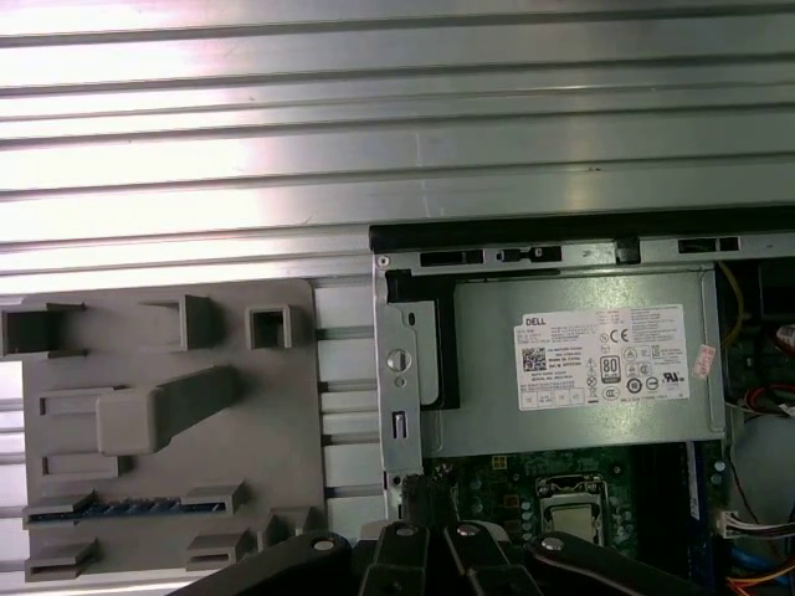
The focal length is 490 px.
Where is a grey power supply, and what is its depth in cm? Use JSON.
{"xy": [572, 360], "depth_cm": 21.7}
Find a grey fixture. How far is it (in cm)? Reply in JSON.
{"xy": [163, 411], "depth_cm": 23.7}
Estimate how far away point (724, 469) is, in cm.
36.0
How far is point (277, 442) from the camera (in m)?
0.364
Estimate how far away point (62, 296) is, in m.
0.367
